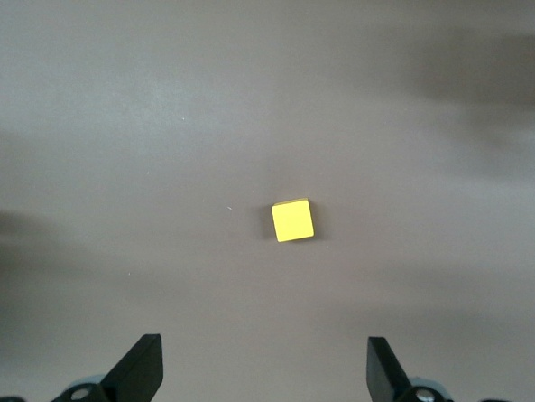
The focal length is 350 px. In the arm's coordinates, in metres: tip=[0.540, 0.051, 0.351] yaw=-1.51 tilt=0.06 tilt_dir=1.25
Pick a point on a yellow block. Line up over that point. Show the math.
Yellow block: pixel (293, 221)
Where the gripper would land: (292, 240)
Gap right in the image ≈ 0.002 m
Gap up in the image ≈ 0.025 m
Image right, in the arm's axes = (cos(yaw), sin(yaw)) = (cos(-1.51), sin(-1.51)) = (0.061, -0.998)
Image up, in the arm's axes = (-sin(yaw), cos(yaw)) = (0.998, 0.061)
Move = gap right * image right + gap up * image up = 0.002 * (0.061, -0.998) + 0.025 * (0.998, 0.061) = (0.025, 0.000) m
Goal = tip + move = (0.540, 0.051) + (0.025, 0.000) = (0.565, 0.051) m
Length of the move = sqrt(0.025^2 + 0.000^2) = 0.025 m
Lined up already (within 0.02 m)? 0.025 >= 0.02, so no
